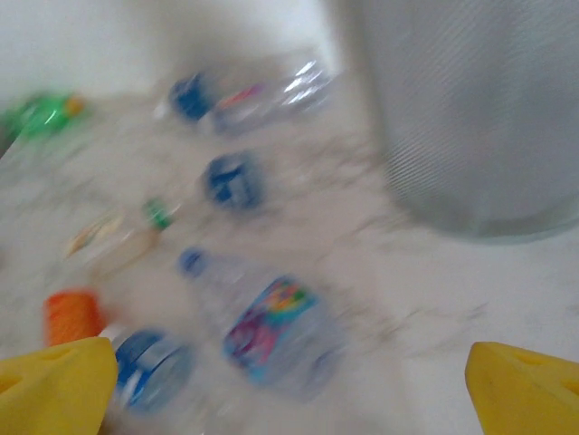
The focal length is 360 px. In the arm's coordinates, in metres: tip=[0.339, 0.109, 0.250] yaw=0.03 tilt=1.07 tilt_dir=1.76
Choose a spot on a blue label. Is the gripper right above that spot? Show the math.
Blue label: pixel (258, 331)
Going straight down, the gripper lands at: (378, 434)
Offset right in the picture ≈ -0.086 m
Offset up in the picture ≈ 0.074 m
Picture right, in the arm's axes = (cos(yaw), sin(yaw)) = (cos(0.03), sin(0.03)) = (1.000, 0.030)
Picture up, in the arm's axes = (-sin(yaw), cos(yaw)) = (-0.030, 1.000)
Move = offset right × picture right + offset up × picture up = -0.086 × (1.000, 0.030) + 0.074 × (-0.030, 1.000) = (-0.088, 0.071) m
Goal = tip + move = (0.339, 0.109) + (-0.088, 0.071) = (0.251, 0.180) m
Length of the move = √((-0.088)² + 0.071²) = 0.113 m
Lined up (within 0.02 m)? 0.113 ≥ 0.02, so no
